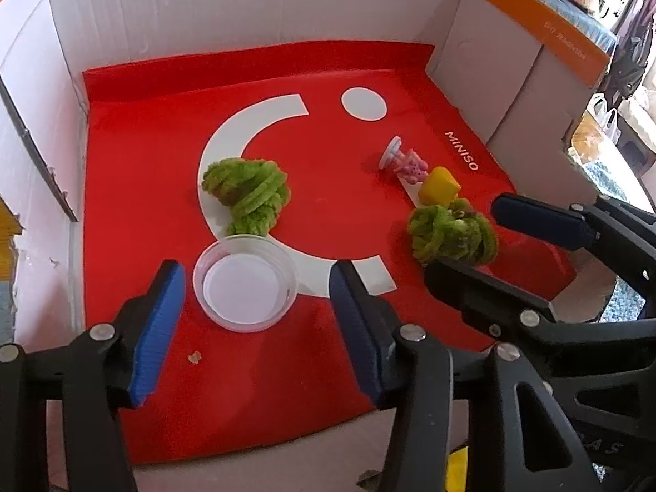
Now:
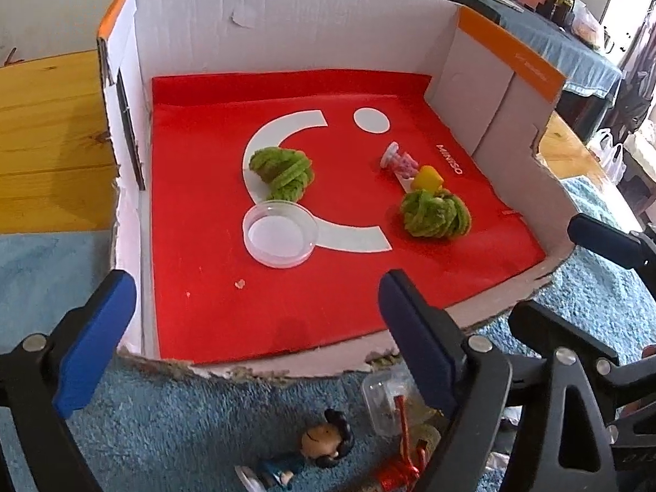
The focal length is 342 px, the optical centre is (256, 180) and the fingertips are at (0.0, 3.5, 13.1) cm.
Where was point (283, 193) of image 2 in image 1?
[248, 225]
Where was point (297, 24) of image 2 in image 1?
out of view
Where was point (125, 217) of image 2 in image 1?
[32, 280]
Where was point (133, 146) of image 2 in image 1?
[47, 174]
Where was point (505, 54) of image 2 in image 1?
[530, 23]
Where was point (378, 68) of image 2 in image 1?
[369, 37]
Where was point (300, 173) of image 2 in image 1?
[270, 194]
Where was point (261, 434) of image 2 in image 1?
out of view
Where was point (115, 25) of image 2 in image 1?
out of view
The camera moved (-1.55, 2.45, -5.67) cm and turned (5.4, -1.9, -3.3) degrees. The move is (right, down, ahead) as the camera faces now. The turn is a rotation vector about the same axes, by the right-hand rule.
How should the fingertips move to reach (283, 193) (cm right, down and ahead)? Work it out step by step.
In image 1: (248, 225)
Lens distortion: small
Corrected for the turn = (248, 225) rotated by (-5.4, 1.9, 3.3) degrees = (256, 258)
Disparity in y = 258 - 193 = 65 px
Pixels from centre = 258 - 180 = 78 px
Depth = (focal length * move down - pixels from centre * move ahead) / disparity = (342 * 2.45 - 78 * (-5.67)) / 65 = (837.9 - (-442.26)) / 65 = 1280.16 / 65 = 19.7 cm
Right of the camera = (x - centre x) * depth / focal length = (283 - 256) * 19.7 / 342 = 1.6 cm
Down from the camera = (y - centre y) * depth / focal length = (193 - 180) * 19.7 / 342 = 0.7 cm
Offset = (right, down, depth) - fingertips = (1.6, 0.7, 19.7) - (0.0, 3.5, 13.1) = (1.6, -2.8, 6.6) cm
Is that point where the fingertips would close? no
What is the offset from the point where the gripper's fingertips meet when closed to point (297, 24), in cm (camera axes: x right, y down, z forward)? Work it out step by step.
In image 1: out of view, so can't triangulate
Depth by eye ~ 24.4 cm
Right of the camera ~ 3.2 cm
Down from the camera ~ -12.1 cm
Offset = (right, down, depth) - fingertips = (3.2, -12.1, 24.4) - (0.0, 3.5, 13.1) = (3.2, -15.6, 11.3) cm
Is that point where the fingertips would close? no
